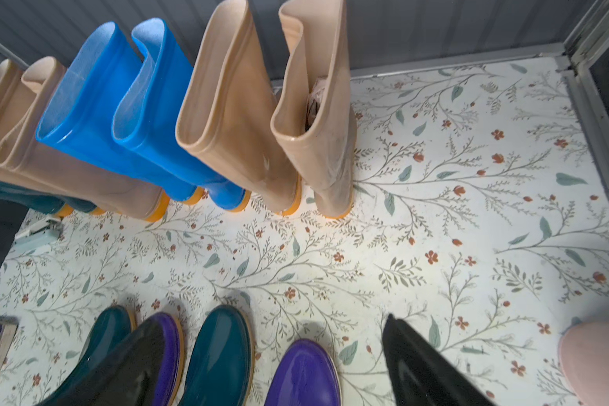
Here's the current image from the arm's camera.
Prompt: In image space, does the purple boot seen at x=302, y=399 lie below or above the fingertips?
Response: below

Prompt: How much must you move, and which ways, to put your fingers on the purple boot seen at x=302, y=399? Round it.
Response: right 1 inch, down 11 inches and forward 4 inches

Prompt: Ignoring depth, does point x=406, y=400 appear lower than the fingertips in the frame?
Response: yes

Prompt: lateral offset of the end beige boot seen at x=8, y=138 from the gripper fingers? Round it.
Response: left 13 inches

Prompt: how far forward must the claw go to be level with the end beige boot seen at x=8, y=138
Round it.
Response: 9 inches

